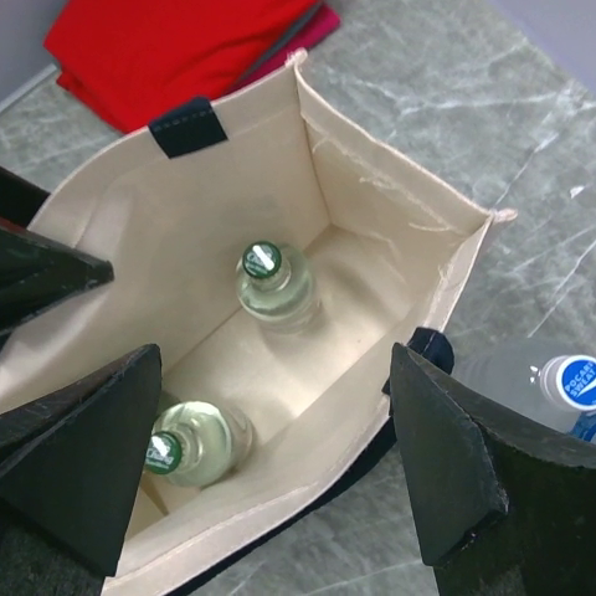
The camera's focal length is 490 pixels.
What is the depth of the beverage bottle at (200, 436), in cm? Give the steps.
Real size ≈ 6.0 cm
Endpoints: (190, 486), (208, 404)
Size in the image = √((208 - 190)² + (486 - 404)²) = 84 px
Depth = focal length × real size / size in the image = 490 × 6.0 / 84 = 35.0 cm
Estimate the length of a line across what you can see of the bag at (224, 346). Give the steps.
Real size ≈ 21.4 cm
Endpoints: (40, 210), (364, 450)
Size in the image = √((364 - 40)² + (450 - 210)²) = 403 px
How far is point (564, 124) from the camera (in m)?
0.505
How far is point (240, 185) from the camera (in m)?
0.331
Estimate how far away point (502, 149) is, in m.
0.507
